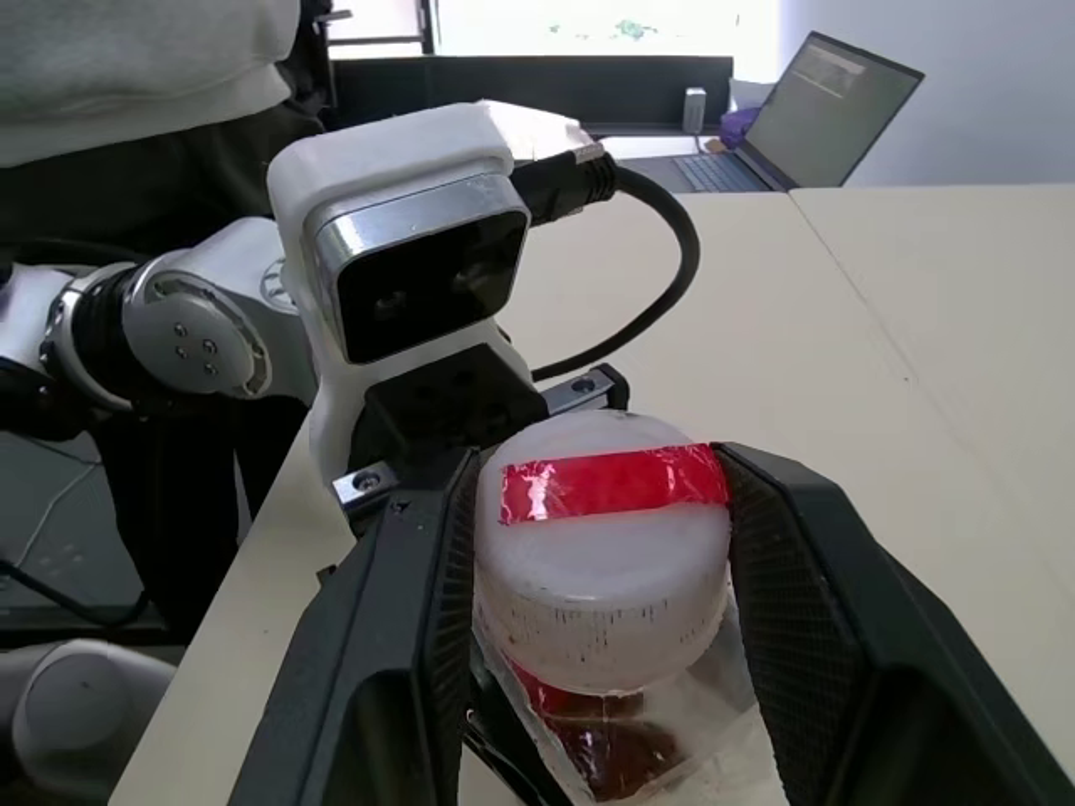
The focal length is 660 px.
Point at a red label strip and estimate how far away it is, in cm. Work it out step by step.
Location: (681, 474)
Edges: (503, 493), (721, 473)
Size in pixels = sqrt((721 - 503)**2 + (493 - 473)**2) = 219 px
True size ~ 3.1 cm
Distance = focal length * true size / size in pixels = 660 * 3.1 / 219 = 9.3 cm
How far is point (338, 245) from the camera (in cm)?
11.8
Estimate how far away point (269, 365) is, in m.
0.234
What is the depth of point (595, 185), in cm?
16.6
